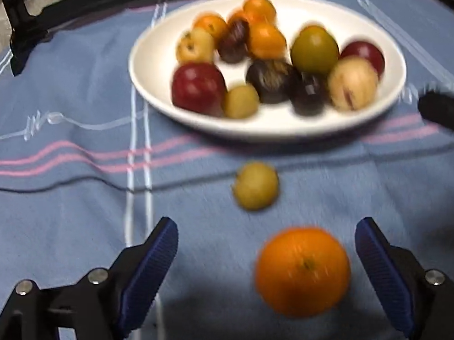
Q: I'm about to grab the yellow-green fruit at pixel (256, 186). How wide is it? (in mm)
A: 26mm
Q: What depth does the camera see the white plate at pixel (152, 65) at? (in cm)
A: 23.8cm
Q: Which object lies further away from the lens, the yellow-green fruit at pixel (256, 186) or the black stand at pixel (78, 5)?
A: the black stand
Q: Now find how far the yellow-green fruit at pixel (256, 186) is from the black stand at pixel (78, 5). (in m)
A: 0.428m
